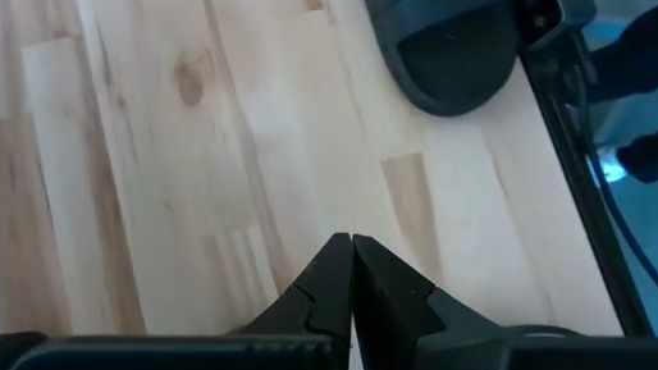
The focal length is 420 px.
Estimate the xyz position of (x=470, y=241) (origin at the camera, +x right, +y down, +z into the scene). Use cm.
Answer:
(10.0, 4.0, 29.5)

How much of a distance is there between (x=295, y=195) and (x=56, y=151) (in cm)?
16.5

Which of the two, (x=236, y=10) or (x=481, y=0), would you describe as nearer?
(x=481, y=0)

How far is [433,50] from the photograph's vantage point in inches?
11.46

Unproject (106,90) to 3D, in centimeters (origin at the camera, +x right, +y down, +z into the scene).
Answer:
(-15.7, -6.7, 28.7)

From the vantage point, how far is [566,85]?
304 mm

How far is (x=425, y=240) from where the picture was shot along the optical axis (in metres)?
0.292

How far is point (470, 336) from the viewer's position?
0.058m

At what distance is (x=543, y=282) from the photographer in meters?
0.295

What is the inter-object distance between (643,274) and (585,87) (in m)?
0.142

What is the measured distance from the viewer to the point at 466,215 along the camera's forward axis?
0.298 m

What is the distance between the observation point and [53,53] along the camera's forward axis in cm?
28.8

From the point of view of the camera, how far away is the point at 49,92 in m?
0.283

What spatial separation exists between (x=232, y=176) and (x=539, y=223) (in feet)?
0.731

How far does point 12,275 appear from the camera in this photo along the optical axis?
26.0 cm

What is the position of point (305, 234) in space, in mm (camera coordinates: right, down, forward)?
(-16, 34, 284)

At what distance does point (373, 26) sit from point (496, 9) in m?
0.088

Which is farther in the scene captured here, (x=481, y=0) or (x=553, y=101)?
(x=553, y=101)

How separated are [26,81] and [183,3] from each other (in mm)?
123

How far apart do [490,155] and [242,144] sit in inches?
7.13

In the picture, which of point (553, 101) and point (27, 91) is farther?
point (553, 101)
